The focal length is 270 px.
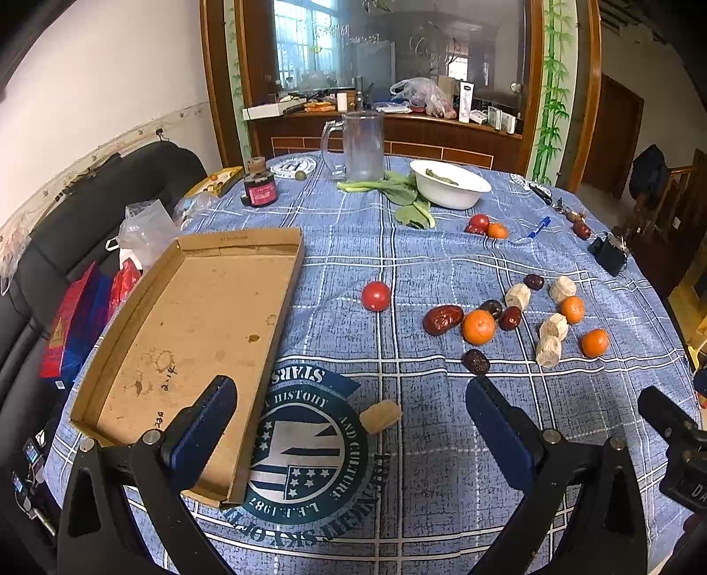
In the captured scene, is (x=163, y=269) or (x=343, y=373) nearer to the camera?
(x=343, y=373)

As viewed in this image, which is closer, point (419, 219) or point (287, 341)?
point (287, 341)

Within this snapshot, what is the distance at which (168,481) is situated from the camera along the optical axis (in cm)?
4.6

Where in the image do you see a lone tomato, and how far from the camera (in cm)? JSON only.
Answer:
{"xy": [376, 295], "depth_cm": 26.7}

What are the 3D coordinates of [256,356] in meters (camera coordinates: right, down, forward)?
(-0.091, 0.055, 0.241)

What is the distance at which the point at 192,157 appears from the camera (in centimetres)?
105.7

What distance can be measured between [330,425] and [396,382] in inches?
2.65

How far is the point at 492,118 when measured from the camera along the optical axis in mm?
760

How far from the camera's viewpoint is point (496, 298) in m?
0.29

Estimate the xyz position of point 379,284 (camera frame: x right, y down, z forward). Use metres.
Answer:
(0.027, -0.013, 0.273)

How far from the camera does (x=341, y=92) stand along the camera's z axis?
879 mm

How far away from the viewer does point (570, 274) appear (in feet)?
1.03

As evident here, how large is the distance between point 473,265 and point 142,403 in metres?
0.41

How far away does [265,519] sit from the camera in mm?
139

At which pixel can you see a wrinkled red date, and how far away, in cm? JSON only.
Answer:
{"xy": [443, 320], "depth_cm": 24.1}

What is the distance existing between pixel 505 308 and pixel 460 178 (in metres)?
0.31

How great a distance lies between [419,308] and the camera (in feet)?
0.92

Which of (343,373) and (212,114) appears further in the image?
(212,114)

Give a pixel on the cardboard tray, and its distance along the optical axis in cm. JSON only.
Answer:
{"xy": [199, 318], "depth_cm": 27.2}

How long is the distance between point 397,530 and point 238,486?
0.11m
